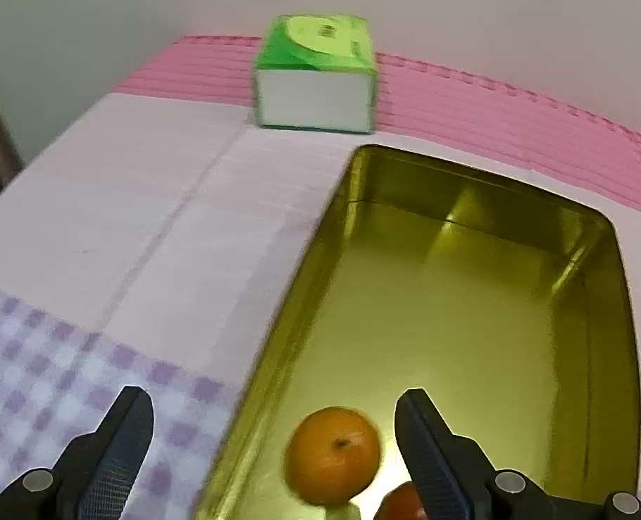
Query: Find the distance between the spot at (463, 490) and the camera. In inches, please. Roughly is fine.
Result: 3 inches
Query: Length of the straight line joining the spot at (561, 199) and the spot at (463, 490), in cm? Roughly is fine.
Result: 23 centimetres
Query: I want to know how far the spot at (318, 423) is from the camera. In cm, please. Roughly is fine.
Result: 17 centimetres
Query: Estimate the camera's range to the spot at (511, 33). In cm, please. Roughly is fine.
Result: 39 centimetres
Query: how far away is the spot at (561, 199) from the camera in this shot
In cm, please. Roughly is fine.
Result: 24 centimetres
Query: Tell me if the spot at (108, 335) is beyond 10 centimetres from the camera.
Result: yes
